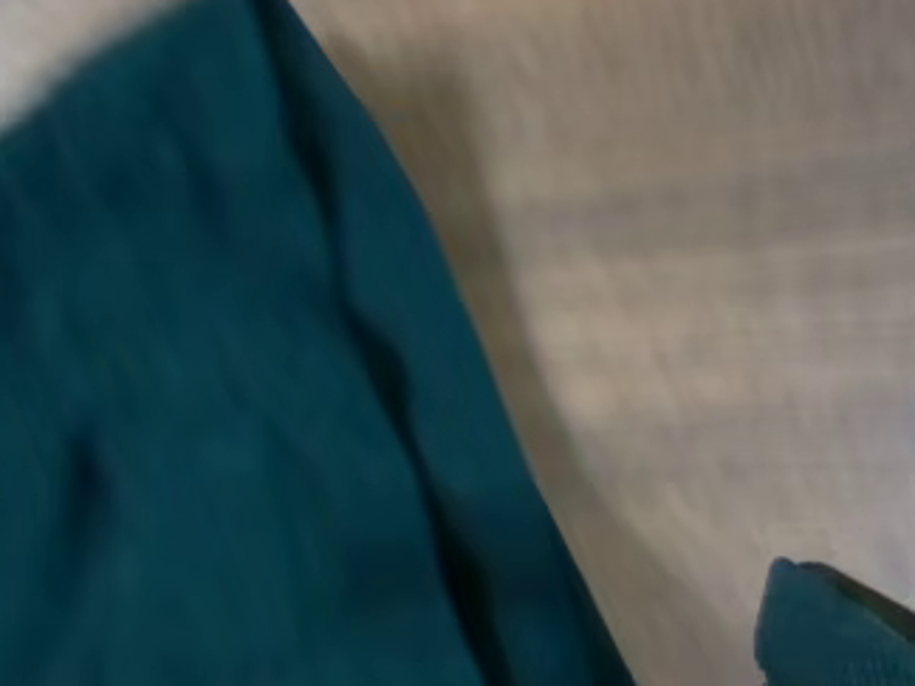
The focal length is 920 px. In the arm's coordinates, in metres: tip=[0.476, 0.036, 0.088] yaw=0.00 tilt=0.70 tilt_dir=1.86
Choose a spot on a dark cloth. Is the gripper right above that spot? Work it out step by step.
Dark cloth: pixel (114, 410)
Spot straight below the gripper: (468, 547)
Error right in the picture: about -0.082 m
Error up in the picture: about 0.028 m
Picture right, in the arm's axes = (cos(yaw), sin(yaw)) = (cos(0.00), sin(0.00)) = (1.000, 0.000)
Picture up, in the arm's axes = (-sin(yaw), cos(yaw)) = (0.000, 1.000)
Move = error right * picture right + error up * picture up = -0.082 * (1.000, 0.000) + 0.028 * (0.000, 1.000) = (-0.082, 0.028) m
Goal = tip + move = (0.476, 0.036) + (-0.082, 0.028) = (0.394, 0.064) m
Length of the move = sqrt((-0.082)^2 + 0.028^2) = 0.087 m
Lined up (within 0.02 m)? 0.087 >= 0.02, so no
